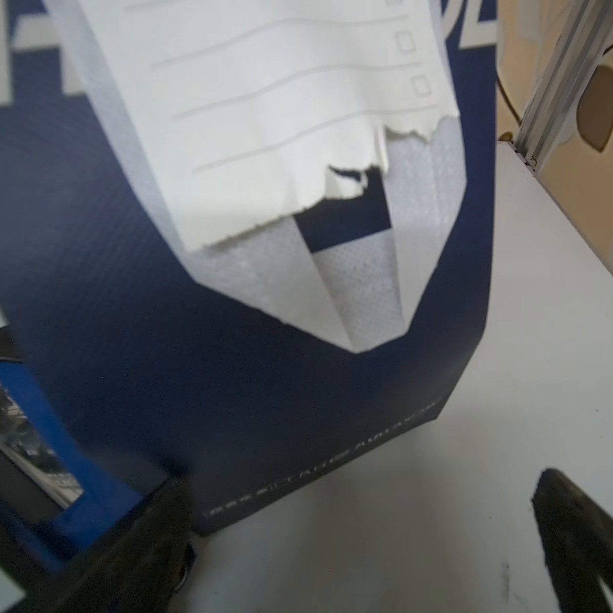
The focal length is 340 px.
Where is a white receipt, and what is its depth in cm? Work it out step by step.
Pixel: (264, 90)
Edge pixels: (133, 126), (432, 26)
Size in the image = √((432 - 133)² + (126 - 26)²) = 315 px
Real size ≈ 6.5 cm
Distance = focal length · real size / size in the image = 340 · 6.5 / 315 = 7.0 cm
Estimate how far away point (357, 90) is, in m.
0.07
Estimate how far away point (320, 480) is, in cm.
17.2
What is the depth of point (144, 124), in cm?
6.2
